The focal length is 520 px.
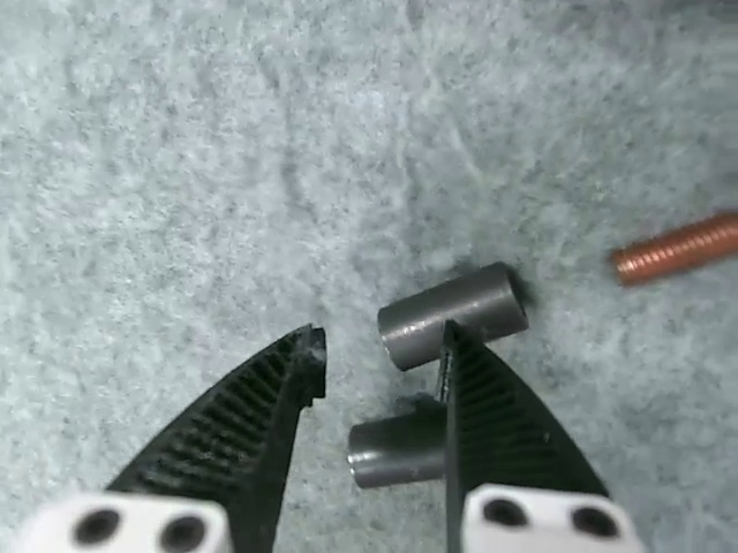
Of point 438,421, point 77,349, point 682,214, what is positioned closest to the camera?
point 682,214

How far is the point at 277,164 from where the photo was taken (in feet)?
0.491

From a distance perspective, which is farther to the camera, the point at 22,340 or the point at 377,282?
the point at 22,340

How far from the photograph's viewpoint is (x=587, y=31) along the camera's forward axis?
0.120 meters

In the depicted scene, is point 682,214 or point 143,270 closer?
point 682,214

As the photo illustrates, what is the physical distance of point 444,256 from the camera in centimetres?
14.5

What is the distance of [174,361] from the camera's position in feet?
0.580

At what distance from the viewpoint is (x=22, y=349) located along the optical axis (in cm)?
18.4

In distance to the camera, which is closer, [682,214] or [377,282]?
[682,214]

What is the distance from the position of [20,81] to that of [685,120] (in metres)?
0.179

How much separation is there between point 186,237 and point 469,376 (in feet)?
0.322

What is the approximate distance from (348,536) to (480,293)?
0.320 feet

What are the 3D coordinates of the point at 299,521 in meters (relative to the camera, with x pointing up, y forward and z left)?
(-0.086, 0.178, 0.022)

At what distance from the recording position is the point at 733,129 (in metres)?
0.115

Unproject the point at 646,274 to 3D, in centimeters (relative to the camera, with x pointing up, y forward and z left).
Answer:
(-0.2, 12.6, -6.8)

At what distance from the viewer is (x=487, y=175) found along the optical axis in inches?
5.35

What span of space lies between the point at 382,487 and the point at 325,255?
7.6 cm

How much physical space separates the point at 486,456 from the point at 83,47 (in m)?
0.149

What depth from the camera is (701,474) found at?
0.450 ft

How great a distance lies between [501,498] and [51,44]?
163mm

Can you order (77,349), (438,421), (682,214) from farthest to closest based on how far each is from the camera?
(77,349) → (438,421) → (682,214)

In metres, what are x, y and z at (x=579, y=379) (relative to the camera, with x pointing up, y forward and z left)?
(-0.029, 0.138, -0.057)

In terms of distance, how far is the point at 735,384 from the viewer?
0.127 metres
